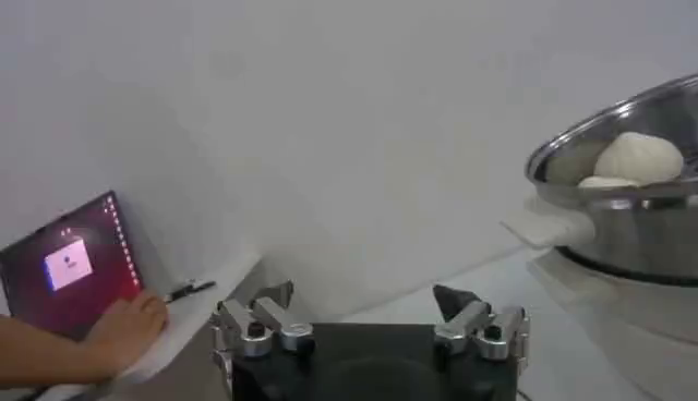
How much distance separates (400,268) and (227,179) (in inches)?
15.09

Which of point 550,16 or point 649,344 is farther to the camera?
point 550,16

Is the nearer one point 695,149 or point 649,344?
point 649,344

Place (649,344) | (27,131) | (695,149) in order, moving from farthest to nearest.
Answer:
(27,131) > (695,149) > (649,344)

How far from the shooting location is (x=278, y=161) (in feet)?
2.232

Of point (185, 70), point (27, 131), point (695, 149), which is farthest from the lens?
point (27, 131)

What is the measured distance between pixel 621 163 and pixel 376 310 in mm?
492

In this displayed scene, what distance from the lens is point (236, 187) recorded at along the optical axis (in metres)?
0.708

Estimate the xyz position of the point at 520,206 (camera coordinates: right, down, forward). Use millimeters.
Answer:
(165, 5, 340)

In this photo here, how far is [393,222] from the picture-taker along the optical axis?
68.3cm

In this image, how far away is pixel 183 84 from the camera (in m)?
0.665

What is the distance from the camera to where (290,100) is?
644 millimetres

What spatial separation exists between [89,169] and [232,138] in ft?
1.086

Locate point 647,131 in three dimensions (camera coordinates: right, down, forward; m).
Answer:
(0.335, -0.078, 0.398)

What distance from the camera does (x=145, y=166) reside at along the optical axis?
0.725 metres

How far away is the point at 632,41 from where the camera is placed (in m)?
0.542

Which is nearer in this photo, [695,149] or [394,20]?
[695,149]

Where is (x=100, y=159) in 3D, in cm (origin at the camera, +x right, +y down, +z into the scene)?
(-50.6, -8.5, 73.5)

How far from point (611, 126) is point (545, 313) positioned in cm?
25.2

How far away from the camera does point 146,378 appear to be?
0.416 meters

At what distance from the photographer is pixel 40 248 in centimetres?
79.7

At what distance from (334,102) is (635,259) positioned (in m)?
0.493

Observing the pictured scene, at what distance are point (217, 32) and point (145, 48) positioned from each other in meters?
0.146
